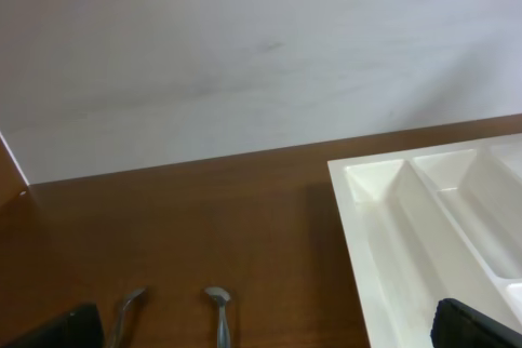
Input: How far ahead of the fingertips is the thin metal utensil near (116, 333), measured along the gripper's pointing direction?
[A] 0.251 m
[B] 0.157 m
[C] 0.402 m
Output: B
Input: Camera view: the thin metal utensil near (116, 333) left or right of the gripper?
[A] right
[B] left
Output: B
